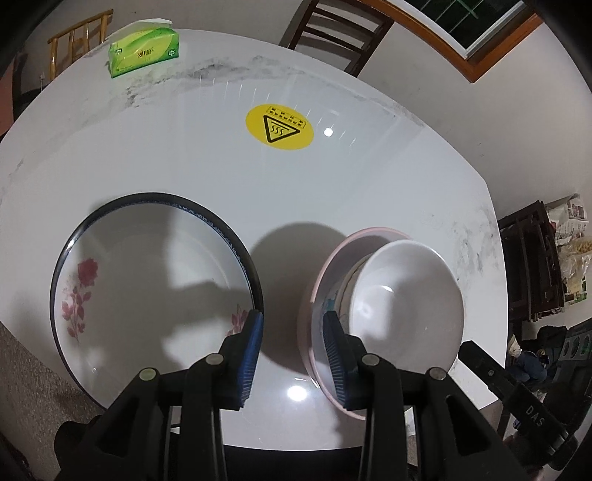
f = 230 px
Question: Using depth, how far is the point at [120, 204] from the point at [167, 233]?
1. 0.027 m
2. 0.013 m
3. 0.053 m
4. 0.105 m
Answer: 3.

Question: How far off is the point at [403, 323] from whoever took this picture?
1. 0.169 m
2. 0.079 m
Answer: 1.

Question: What's the z-distance of the point at [337, 192] from the camera?
1. 0.593 m
2. 0.273 m
Answer: 2.

Question: Estimate depth: the point at [283, 408].
1. 0.329 m
2. 0.182 m
Answer: 2.

Question: How far does the camera sit from the point at [120, 204]?
1. 0.149 m
2. 0.076 m
Answer: 1.

